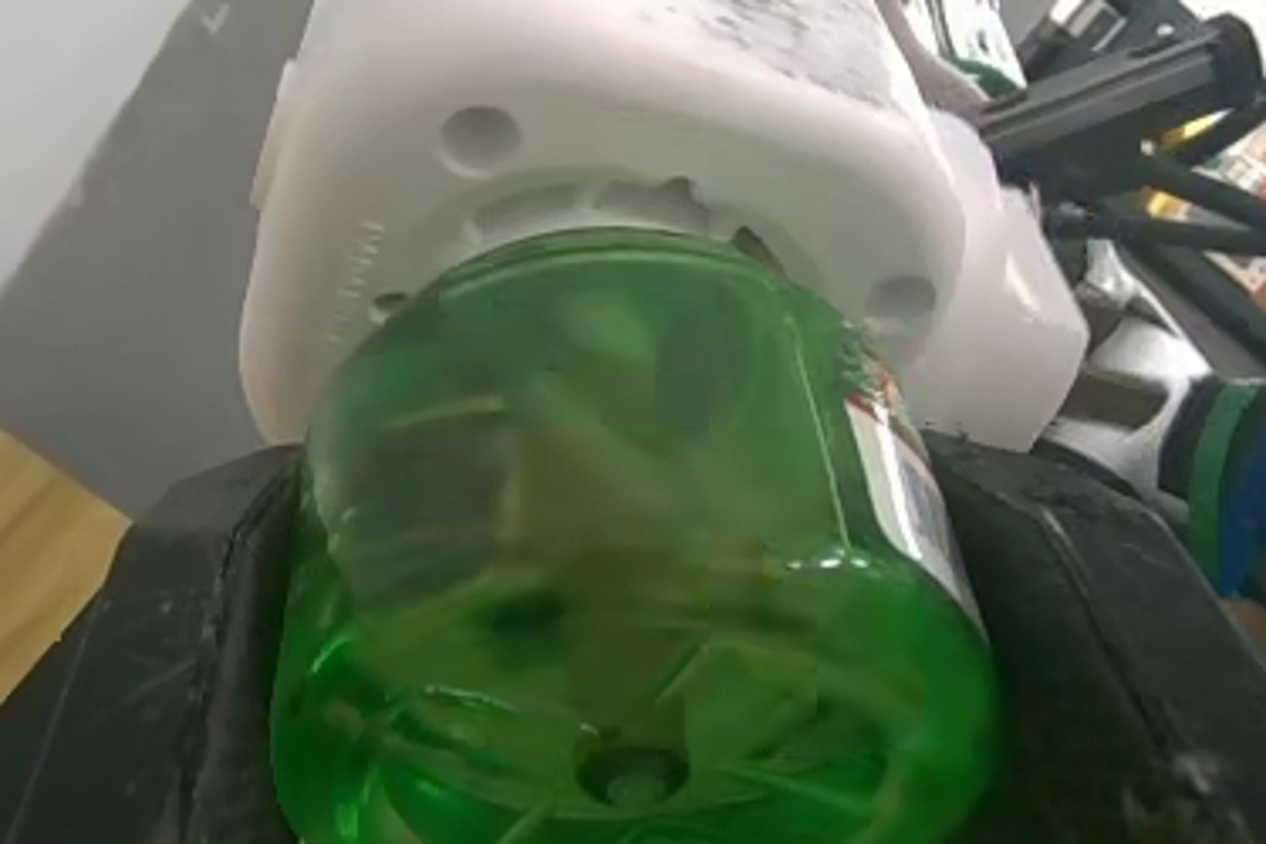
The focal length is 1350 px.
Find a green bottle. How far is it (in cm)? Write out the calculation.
Location: (633, 676)
Endpoints: (292, 587), (963, 587)
Size in pixels = 963 - 292 = 671 px
True size ≈ 3.7 cm
Depth = focal length · true size / size in pixels = 1350 · 3.7 / 671 = 7.4 cm
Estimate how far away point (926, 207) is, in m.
0.098
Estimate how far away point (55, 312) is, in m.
0.736
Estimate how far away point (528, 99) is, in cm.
9.1
